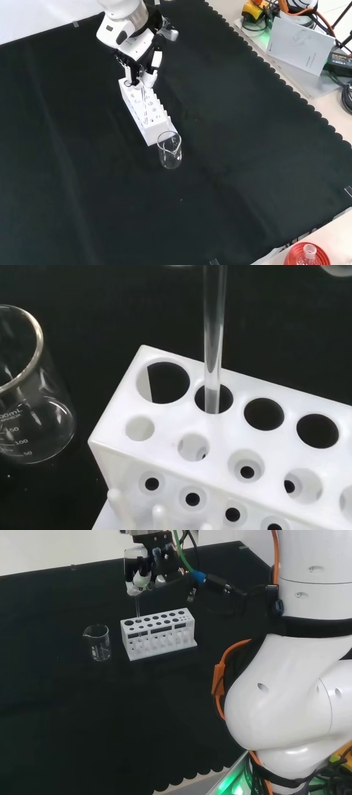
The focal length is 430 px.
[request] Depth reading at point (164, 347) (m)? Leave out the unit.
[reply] 0.371
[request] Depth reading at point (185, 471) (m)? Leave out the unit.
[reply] 0.219
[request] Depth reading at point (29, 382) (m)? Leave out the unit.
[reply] 0.247
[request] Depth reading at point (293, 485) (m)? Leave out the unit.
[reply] 0.299
